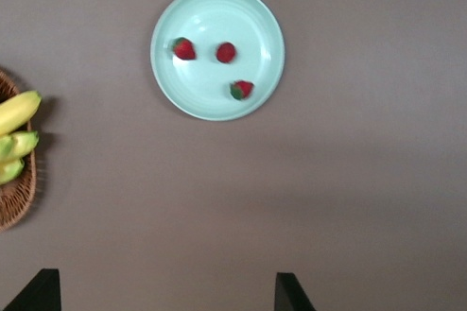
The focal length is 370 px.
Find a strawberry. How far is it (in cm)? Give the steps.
Pixel: (182, 47)
Edges: (175, 40), (193, 59)
Size in the image = √((193 - 175)² + (59 - 40)²) = 26 px
Real size ≈ 4.0 cm
Distance = focal length × real size / size in the image = 370 × 4.0 / 26 = 56.9 cm
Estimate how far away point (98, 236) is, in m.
0.63
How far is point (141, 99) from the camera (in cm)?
58.8
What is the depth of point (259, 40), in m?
0.56
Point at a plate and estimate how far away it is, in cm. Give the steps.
Pixel: (214, 14)
Edges: (150, 52), (284, 52)
Size in the image = 284 - 150 = 134 px
Real size ≈ 20.1 cm
Distance = focal length × real size / size in the image = 370 × 20.1 / 134 = 55.5 cm
